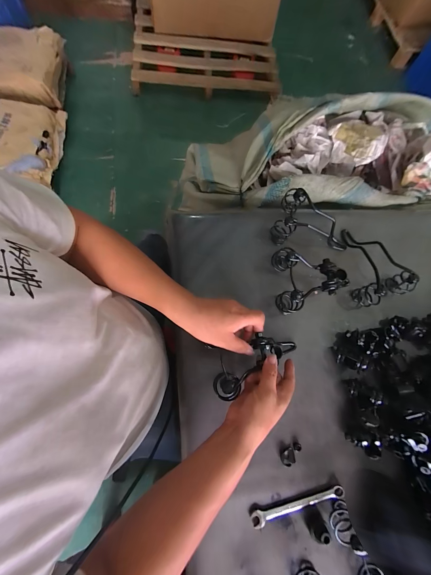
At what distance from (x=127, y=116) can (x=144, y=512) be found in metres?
1.909

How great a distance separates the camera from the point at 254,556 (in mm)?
370

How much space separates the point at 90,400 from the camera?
9.66 inches

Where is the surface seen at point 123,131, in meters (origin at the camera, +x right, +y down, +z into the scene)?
(-0.587, -0.998, 1.473)

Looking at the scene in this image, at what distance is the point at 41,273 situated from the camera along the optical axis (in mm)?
227

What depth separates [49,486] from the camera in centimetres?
18.4

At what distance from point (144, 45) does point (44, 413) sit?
222.3 cm

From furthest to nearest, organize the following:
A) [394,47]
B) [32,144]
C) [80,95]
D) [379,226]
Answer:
[394,47], [80,95], [32,144], [379,226]

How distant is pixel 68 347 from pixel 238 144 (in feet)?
2.420

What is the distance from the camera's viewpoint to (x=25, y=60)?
1.187m

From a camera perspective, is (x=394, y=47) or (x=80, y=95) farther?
(x=394, y=47)

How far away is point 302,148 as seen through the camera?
619mm

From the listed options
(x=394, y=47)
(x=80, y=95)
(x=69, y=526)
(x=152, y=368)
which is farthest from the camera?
(x=394, y=47)

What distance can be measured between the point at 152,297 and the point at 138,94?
1.819 metres

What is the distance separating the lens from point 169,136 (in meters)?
1.518

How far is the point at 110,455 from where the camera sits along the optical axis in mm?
259

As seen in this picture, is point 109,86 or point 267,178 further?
point 109,86

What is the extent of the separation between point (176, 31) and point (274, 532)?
8.008 feet

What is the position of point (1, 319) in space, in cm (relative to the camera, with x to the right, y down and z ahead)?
(-16.6, 2.5, 17.9)

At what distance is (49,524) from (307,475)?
1.282 feet

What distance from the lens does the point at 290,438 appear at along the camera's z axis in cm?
41.7

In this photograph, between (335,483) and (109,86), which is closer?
(335,483)

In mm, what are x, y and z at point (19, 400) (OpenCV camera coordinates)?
(-154, 88, 181)
